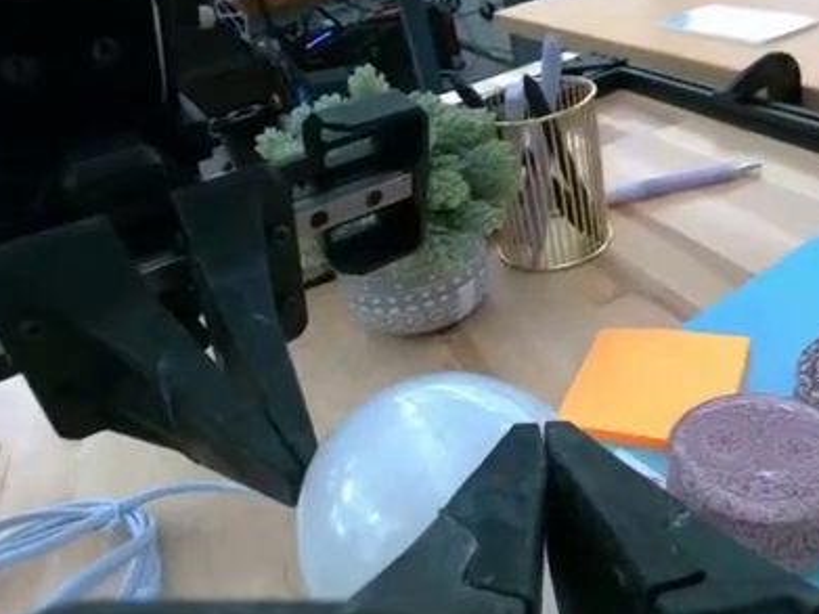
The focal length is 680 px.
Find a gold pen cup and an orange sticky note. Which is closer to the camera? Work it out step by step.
Gold pen cup: pixel (554, 233), depth ≈ 43.5 cm
Orange sticky note: pixel (656, 369), depth ≈ 32.8 cm
Depths: 32.8 < 43.5
Closer: orange sticky note
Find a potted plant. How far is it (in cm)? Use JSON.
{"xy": [413, 296], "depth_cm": 38.0}
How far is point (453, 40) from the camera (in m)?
2.930
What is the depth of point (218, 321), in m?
0.160
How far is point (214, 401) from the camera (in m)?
0.146
